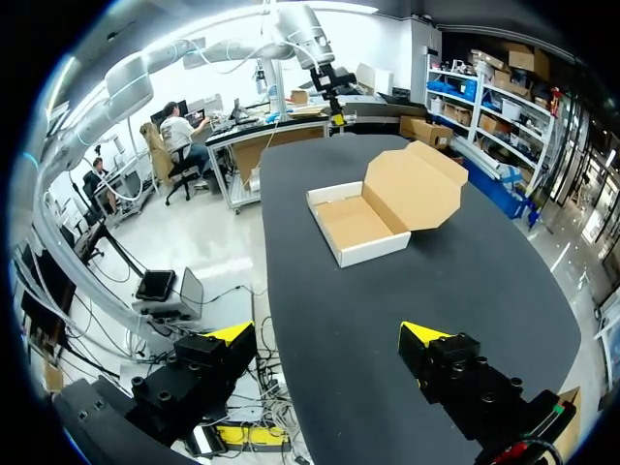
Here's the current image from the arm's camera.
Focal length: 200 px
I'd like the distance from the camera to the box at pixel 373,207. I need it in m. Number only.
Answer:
0.463
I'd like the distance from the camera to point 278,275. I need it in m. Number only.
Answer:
0.352
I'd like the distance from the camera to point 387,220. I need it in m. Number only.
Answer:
0.421
